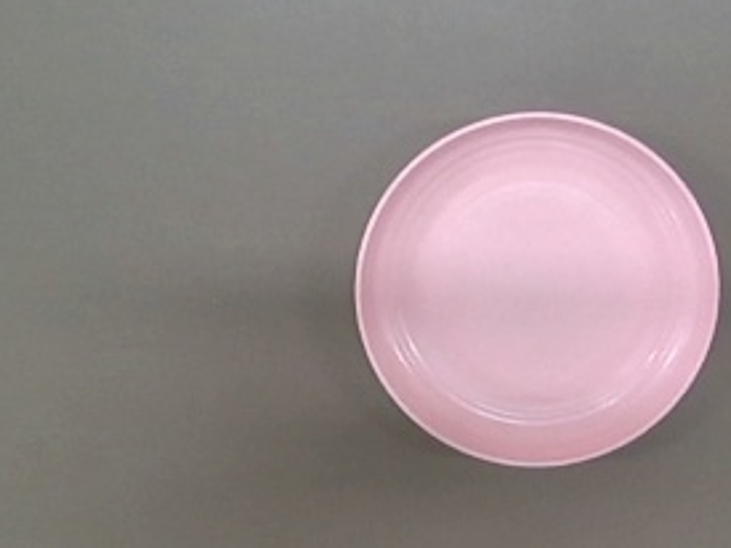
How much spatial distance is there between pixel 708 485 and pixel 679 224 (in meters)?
0.163

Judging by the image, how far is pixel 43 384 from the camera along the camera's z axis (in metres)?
0.620

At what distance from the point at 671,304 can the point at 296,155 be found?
0.731ft

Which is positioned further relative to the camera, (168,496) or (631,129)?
(168,496)

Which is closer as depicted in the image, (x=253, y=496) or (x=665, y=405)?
(x=665, y=405)

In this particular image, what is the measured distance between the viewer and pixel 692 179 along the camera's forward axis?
1.824 ft

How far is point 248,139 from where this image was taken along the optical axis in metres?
0.579

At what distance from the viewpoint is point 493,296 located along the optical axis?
0.575 meters

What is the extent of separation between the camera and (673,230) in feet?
1.785

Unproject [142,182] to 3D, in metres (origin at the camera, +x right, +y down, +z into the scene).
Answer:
(-0.122, -0.051, 0.590)

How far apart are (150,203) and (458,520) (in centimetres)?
25.5

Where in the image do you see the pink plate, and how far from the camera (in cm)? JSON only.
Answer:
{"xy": [538, 291], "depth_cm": 57.1}

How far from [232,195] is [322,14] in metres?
0.111

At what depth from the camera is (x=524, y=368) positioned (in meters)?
0.579

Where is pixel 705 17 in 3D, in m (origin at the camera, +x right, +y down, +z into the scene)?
(0.183, -0.138, 0.537)

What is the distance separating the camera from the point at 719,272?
0.564m

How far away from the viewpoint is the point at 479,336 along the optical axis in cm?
57.9
